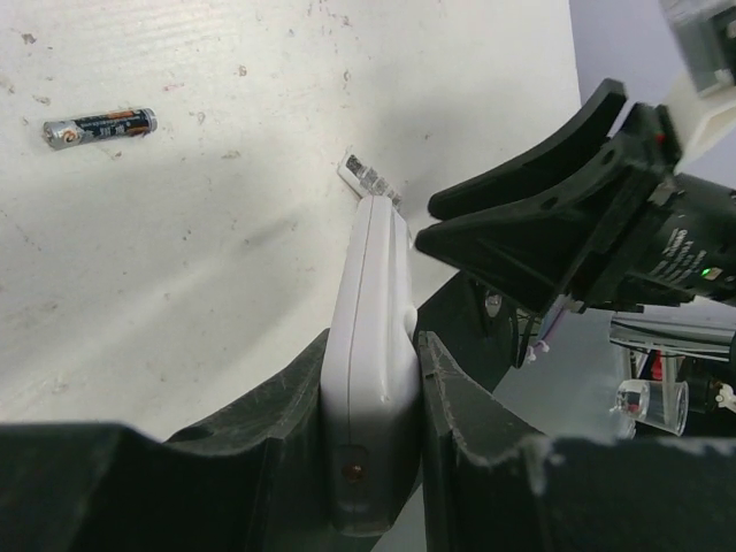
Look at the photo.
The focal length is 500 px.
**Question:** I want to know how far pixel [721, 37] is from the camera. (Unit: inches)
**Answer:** 6.9 in.

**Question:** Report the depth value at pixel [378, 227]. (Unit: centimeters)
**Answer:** 17.2 cm.

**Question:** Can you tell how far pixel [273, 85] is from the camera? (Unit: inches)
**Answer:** 11.0 in.

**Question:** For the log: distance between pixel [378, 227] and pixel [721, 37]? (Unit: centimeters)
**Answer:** 14.5 cm.

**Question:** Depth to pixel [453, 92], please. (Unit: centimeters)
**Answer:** 40.8 cm.

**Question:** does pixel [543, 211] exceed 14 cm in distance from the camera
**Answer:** Yes.

